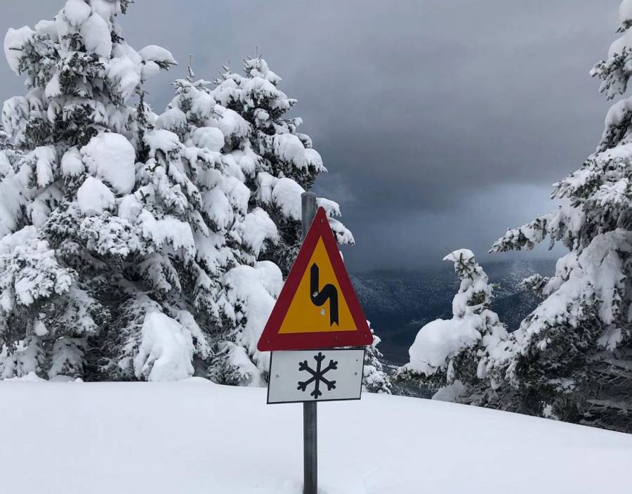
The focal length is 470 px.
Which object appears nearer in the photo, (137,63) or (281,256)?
(137,63)

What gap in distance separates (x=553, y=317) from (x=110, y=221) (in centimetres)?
777

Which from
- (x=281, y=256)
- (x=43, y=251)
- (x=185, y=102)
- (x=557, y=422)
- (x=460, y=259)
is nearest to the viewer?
(x=557, y=422)

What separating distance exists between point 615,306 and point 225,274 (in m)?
8.05

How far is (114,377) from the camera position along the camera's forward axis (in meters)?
9.18

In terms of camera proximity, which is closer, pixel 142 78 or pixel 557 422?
pixel 557 422

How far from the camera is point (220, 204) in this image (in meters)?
11.2

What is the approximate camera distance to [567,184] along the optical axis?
7.77 meters

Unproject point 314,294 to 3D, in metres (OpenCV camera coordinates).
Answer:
(-0.01, 0.27, 2.71)

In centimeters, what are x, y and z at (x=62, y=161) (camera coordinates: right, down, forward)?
(-488, -165, 908)

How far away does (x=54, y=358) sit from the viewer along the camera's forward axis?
8938 mm

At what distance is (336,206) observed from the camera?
1427 cm

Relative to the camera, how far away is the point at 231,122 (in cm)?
1411

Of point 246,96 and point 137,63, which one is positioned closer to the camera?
point 137,63

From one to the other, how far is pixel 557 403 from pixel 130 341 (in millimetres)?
7931

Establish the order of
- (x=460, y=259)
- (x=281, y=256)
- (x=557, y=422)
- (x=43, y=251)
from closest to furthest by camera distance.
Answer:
(x=557, y=422) → (x=43, y=251) → (x=460, y=259) → (x=281, y=256)

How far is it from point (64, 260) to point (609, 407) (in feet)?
34.4

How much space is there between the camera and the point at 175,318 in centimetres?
1030

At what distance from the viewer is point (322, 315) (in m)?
2.73

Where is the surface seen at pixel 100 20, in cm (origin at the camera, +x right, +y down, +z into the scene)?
(-423, -443, 924)

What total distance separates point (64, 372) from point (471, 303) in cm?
819

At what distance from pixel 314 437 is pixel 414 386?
7.94 metres

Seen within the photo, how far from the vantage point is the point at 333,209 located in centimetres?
1423
